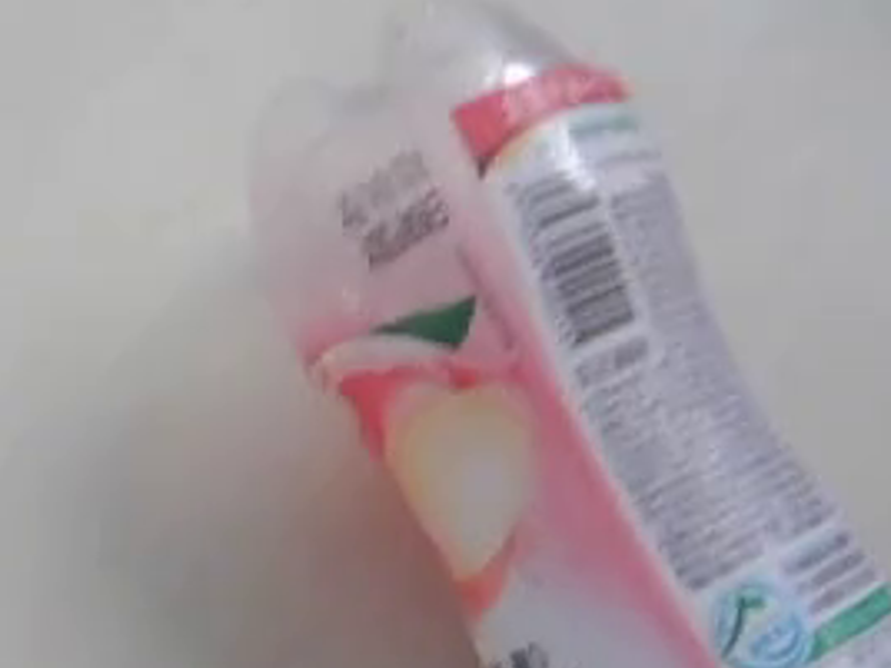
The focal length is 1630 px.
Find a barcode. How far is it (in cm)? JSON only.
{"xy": [573, 250], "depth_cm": 23.7}
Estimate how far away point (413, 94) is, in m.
0.241
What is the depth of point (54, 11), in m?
0.306
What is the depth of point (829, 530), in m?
0.240
